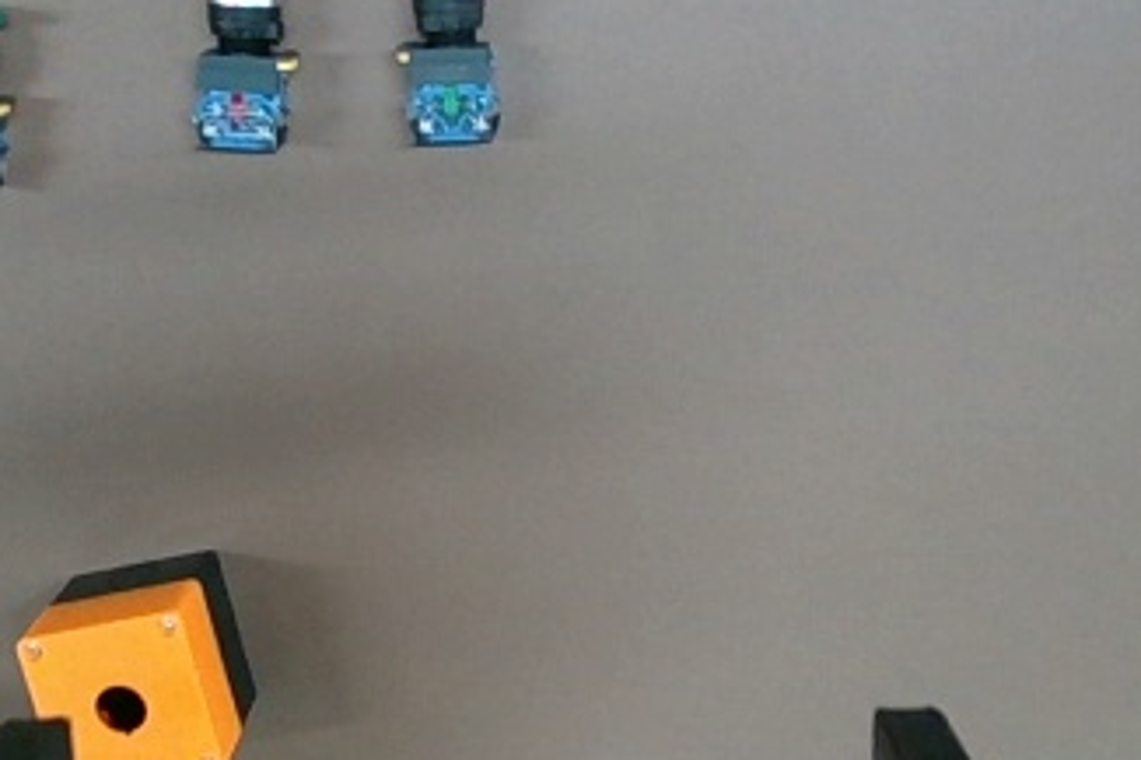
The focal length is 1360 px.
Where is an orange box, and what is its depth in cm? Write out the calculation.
Position in the image: (131, 656)
Opposite edges: (37, 705), (244, 653)
Apparent size = √((244 - 37)² + (705 - 653)²) = 213 px
Physical size ≈ 8.8 cm
Distance = focal length · physical size / apparent size = 1360 · 8.8 / 213 = 56.2 cm
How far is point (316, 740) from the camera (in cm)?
63.6
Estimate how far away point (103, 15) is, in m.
0.571
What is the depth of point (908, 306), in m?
0.593
